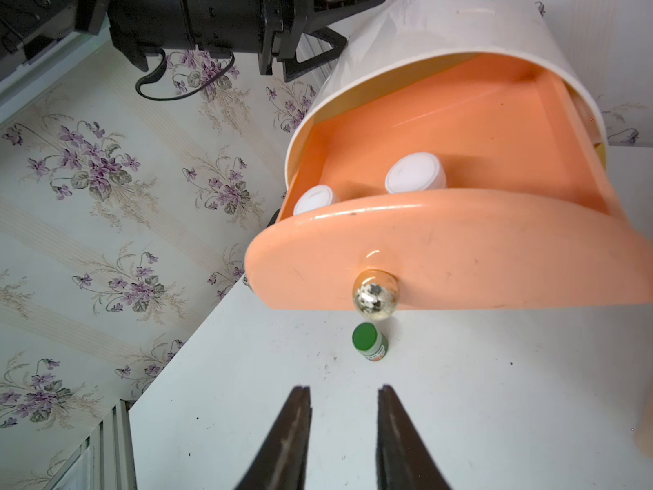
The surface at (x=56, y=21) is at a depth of 17cm.
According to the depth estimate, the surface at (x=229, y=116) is 52cm from the camera.
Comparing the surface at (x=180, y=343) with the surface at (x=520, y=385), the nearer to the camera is the surface at (x=520, y=385).
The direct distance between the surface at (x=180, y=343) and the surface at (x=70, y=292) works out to 20cm.
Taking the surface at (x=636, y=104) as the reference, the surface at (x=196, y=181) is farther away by 20cm.
